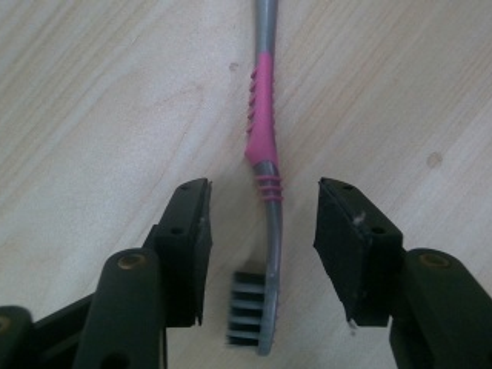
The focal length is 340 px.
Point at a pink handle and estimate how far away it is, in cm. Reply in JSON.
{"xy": [260, 149], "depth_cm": 12.1}
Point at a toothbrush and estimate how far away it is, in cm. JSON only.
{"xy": [255, 288], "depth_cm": 11.8}
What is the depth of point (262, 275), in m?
0.12
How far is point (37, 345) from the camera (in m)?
0.06
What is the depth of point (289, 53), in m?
0.12
